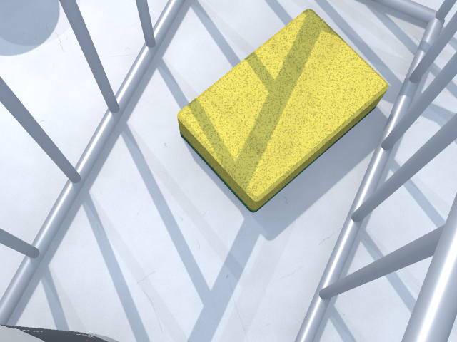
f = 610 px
### Is the sponge at pixel (x=280, y=109) more than 0.03m wide, edge to edge?
Yes

### What's the physical length of the sponge at pixel (x=280, y=109)?
Approx. 0.105m

### From the camera, how far is the sponge at pixel (x=280, y=109)?
Approx. 0.338m

